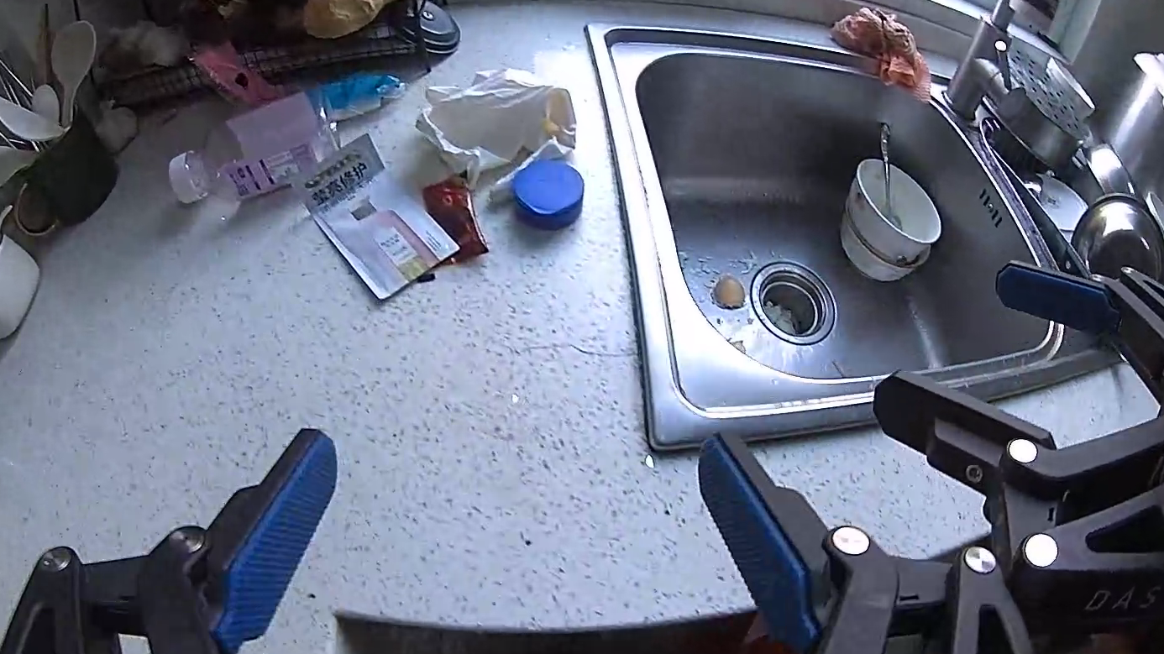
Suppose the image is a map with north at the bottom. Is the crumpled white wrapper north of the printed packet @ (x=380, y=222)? no
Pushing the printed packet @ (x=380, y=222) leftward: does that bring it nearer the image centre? no
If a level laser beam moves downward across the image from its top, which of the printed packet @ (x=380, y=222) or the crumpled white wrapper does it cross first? the crumpled white wrapper
